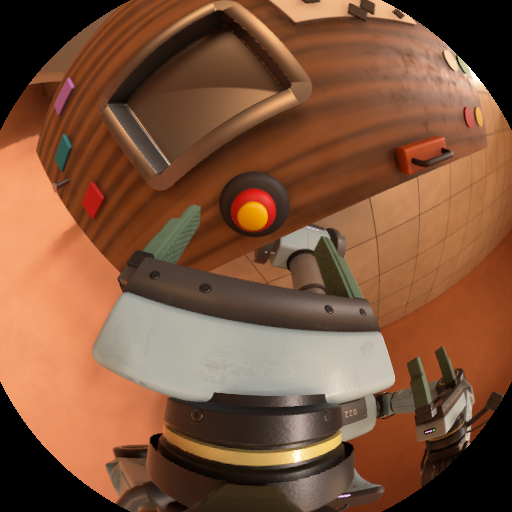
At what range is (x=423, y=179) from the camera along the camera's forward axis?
84.8cm

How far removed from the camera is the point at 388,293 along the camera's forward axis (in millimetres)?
1718

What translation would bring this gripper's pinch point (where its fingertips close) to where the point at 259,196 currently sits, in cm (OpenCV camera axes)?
(0.1, -6.2, 8.7)

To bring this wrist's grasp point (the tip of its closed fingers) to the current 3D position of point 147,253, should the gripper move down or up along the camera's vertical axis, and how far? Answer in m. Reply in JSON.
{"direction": "down", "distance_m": 0.022}

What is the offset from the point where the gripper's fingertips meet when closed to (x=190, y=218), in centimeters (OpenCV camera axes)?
(-5.3, -0.4, -3.2)

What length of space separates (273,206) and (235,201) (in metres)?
0.057

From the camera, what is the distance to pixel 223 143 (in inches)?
6.99

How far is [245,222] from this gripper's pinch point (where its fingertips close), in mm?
101

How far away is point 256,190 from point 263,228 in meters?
0.061

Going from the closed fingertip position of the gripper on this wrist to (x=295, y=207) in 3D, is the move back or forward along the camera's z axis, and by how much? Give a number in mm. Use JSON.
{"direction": "forward", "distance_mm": 128}

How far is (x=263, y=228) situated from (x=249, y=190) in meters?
0.064

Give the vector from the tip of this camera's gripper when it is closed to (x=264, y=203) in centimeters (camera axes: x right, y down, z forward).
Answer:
(0.8, -5.3, 9.1)

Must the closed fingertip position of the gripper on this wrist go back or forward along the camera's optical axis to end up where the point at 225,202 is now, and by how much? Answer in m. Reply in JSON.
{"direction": "forward", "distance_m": 0.114}

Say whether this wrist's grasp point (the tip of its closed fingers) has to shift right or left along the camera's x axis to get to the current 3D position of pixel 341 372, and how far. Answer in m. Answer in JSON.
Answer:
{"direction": "right", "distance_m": 0.024}

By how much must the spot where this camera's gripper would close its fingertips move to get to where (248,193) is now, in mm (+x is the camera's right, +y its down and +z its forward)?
(-15, -67, 87)

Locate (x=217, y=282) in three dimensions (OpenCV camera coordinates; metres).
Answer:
(-0.014, 0.010, 0.063)

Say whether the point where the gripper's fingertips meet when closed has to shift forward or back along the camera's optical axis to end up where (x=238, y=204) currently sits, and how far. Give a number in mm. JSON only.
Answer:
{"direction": "forward", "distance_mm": 94}

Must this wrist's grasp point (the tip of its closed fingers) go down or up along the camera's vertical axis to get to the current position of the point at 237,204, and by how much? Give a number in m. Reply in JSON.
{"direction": "up", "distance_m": 0.053}

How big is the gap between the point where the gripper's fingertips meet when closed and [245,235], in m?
0.158

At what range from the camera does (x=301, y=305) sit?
0.210ft
